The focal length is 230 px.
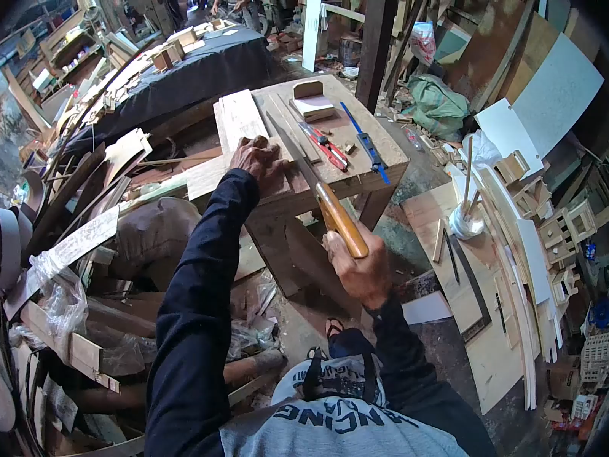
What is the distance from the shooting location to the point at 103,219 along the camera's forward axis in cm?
52.8

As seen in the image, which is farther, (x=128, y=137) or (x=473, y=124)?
(x=473, y=124)

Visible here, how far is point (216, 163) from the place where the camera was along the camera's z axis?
18.27 inches

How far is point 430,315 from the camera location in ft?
2.680

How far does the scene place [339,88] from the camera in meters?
0.619

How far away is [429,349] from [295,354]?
82.0 cm

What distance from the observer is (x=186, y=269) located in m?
0.286

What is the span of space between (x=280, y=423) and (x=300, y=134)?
0.547 metres

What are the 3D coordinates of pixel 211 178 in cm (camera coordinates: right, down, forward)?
(-18.8, -10.3, 44.3)

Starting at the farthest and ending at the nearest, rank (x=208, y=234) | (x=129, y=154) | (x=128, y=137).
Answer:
(x=128, y=137) > (x=129, y=154) > (x=208, y=234)

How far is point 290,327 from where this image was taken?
1.257 meters

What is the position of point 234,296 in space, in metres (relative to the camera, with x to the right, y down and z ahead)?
(-0.417, 0.406, 1.323)

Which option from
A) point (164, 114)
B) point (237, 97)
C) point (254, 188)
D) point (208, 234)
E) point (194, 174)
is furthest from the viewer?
point (164, 114)

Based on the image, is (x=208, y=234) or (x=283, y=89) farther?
(x=283, y=89)

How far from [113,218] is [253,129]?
1.635 ft

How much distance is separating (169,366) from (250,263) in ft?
3.920

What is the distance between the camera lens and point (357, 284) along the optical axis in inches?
10.86

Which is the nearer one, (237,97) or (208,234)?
(208,234)

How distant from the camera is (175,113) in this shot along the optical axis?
5.238ft

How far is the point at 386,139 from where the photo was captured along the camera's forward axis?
519 millimetres

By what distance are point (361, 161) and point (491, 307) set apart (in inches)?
19.41

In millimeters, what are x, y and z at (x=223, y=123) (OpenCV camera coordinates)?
(-210, -276, 543)

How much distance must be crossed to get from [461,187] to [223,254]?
24.22 inches
